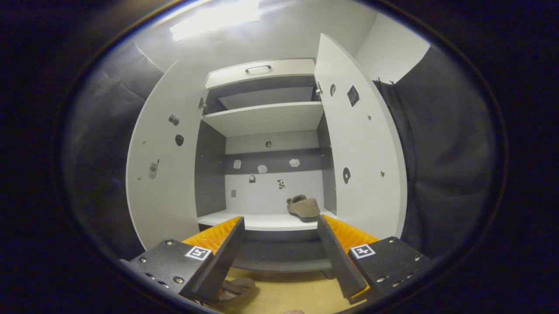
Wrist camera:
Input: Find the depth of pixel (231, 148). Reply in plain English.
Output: It's about 709 mm away.
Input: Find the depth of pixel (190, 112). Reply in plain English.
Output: It's about 391 mm away.
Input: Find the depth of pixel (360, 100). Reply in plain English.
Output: It's about 189 mm away.
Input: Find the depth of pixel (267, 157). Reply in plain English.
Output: It's about 684 mm away.
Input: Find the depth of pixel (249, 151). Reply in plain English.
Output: It's about 699 mm away.
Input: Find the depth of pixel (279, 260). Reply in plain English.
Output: It's about 395 mm away.
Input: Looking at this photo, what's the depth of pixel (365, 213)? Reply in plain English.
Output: Looks like 198 mm.
